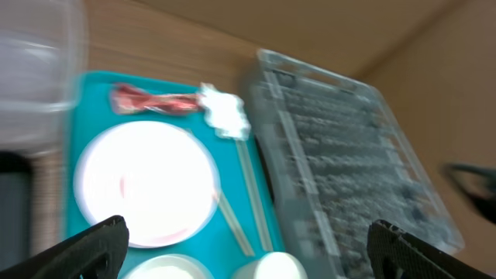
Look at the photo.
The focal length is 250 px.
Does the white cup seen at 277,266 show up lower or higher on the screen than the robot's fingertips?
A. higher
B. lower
B
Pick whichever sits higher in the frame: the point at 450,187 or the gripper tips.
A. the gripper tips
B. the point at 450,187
B
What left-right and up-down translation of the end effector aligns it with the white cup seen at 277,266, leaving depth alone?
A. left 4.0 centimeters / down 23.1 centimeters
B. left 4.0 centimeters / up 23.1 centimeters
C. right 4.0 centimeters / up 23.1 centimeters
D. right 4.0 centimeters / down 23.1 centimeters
D
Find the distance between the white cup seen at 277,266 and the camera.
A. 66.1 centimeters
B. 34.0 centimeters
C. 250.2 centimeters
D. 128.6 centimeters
B
